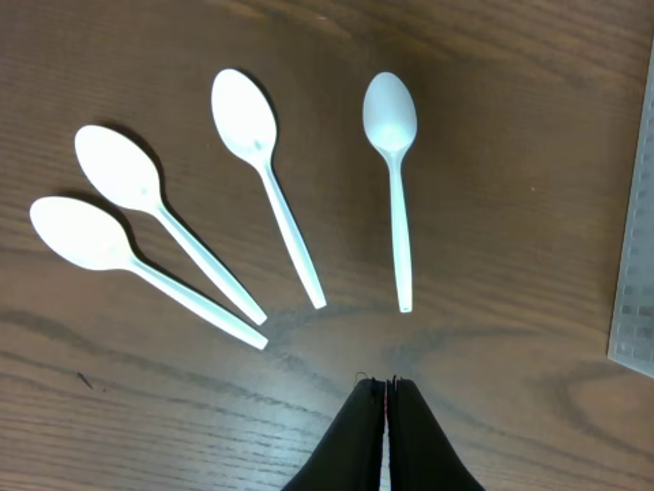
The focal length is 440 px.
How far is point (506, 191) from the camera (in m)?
0.315
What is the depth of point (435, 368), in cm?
30.2
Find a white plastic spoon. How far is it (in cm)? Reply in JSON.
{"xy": [119, 165], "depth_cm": 28.9}
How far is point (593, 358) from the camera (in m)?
0.311
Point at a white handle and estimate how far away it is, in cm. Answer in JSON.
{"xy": [206, 308], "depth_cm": 29.1}
